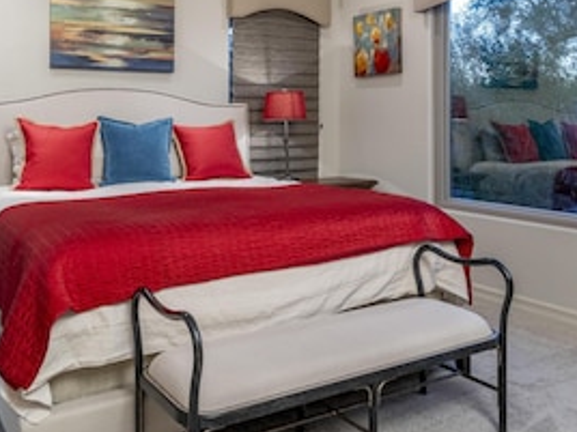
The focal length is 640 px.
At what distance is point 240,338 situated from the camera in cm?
237

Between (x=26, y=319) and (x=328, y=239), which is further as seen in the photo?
(x=328, y=239)

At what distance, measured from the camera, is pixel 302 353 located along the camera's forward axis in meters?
2.26

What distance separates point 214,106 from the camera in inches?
197

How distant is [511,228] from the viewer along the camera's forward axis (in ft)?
14.4

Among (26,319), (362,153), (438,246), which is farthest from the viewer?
(362,153)

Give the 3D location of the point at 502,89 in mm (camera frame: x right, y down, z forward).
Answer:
(1510, -909, 4503)

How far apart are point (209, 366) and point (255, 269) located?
1.78 feet

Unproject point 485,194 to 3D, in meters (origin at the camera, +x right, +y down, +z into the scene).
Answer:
(1.42, -0.18, 4.71)

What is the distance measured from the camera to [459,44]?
15.5 feet

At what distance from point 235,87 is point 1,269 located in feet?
9.68

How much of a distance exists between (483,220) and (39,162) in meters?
2.96

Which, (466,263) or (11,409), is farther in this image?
(466,263)

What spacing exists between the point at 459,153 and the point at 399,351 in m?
2.76

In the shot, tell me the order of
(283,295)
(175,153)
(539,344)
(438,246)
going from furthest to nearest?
(175,153) → (539,344) → (438,246) → (283,295)

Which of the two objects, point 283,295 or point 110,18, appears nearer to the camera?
point 283,295

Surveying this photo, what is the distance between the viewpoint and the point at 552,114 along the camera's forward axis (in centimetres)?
423

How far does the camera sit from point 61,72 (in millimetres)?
4461

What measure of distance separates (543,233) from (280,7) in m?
2.72

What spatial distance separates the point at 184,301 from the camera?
2.44 meters

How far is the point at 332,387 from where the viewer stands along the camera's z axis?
225 cm

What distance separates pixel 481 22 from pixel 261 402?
11.4 ft

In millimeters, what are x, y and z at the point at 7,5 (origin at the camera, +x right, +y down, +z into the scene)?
(-1922, -1444, 4192)
